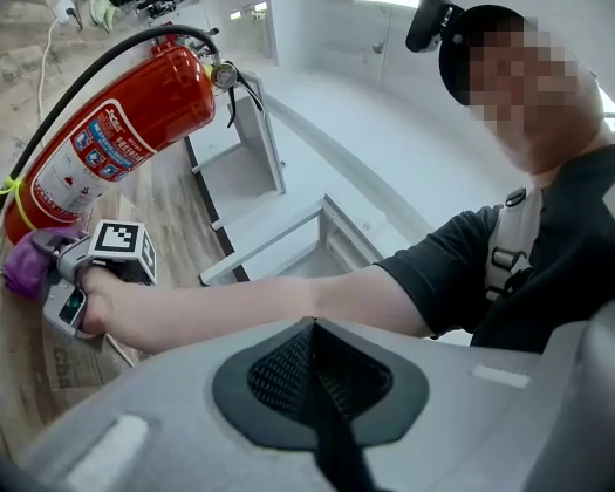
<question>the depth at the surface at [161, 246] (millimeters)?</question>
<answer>573 millimeters.</answer>
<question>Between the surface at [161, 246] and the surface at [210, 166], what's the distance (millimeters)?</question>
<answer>1659 millimeters.</answer>
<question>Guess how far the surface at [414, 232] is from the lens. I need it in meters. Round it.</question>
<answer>1.37 meters.</answer>
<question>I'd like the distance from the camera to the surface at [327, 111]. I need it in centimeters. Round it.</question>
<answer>192 centimeters.</answer>
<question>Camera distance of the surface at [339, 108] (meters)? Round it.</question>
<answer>1.95 meters.</answer>
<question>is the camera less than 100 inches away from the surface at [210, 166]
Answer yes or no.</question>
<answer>Yes.</answer>
